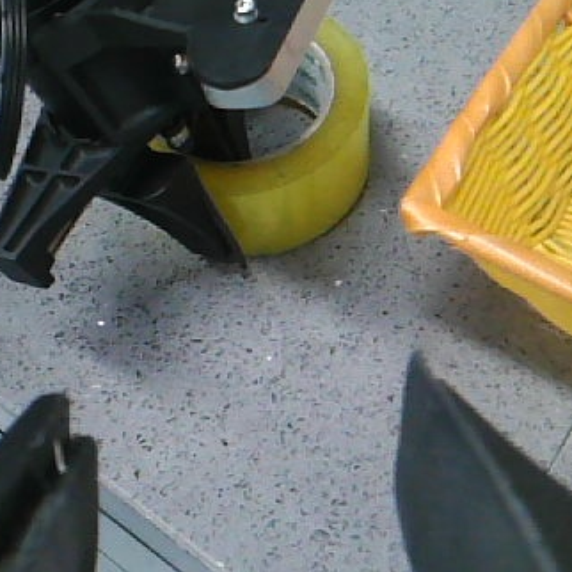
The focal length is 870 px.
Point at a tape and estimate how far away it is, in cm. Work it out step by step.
Position in the image: (283, 198)
Edge pixels: (233, 229), (368, 81)
Apparent span = √((368 − 233)² + (229 − 81)²) = 200 px
Physical span ≈ 8.3 cm
Distance = focal length × physical span ÷ apparent span = 870 × 8.3 ÷ 200 = 36.1 cm
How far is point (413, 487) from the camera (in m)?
0.108
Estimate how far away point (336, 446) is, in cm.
32.8
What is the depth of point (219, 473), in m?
0.326
